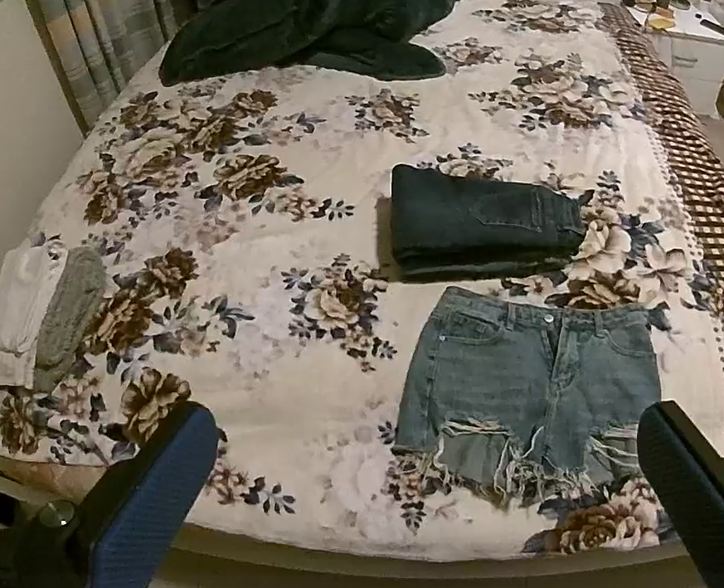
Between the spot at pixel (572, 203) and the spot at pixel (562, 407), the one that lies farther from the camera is the spot at pixel (572, 203).
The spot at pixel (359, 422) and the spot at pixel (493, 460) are 8.4 in apart.
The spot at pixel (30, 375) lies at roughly 32.3 in from the camera.
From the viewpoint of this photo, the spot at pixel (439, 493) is 27.9 in away.
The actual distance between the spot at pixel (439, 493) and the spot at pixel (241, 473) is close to 12.0 in.
